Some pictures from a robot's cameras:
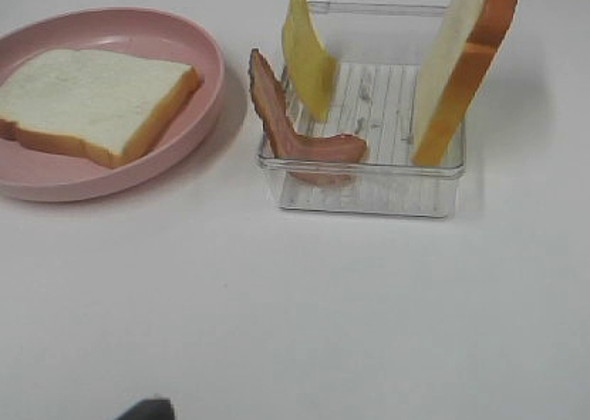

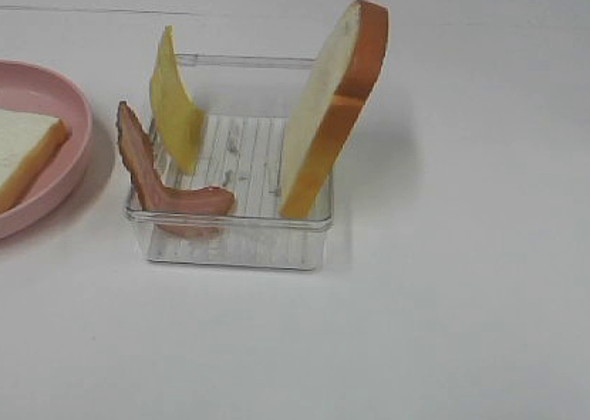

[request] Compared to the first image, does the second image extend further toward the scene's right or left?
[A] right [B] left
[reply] A
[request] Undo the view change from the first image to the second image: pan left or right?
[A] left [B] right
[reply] A
